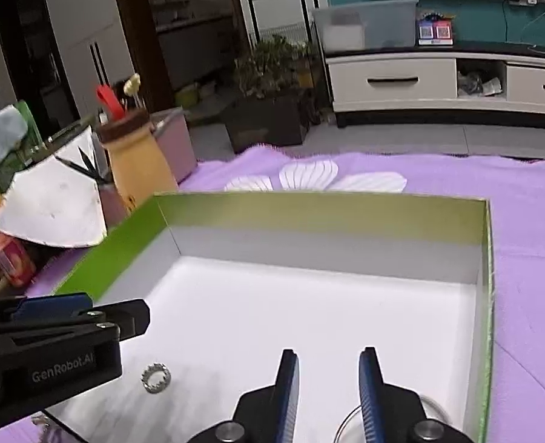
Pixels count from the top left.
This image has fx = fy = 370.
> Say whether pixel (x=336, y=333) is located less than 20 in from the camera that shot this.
Yes.
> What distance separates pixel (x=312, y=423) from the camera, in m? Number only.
0.19
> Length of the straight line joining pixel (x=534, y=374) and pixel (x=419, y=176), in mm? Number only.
267
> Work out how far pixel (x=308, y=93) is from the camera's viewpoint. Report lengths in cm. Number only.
183
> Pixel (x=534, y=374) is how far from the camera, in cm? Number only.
17
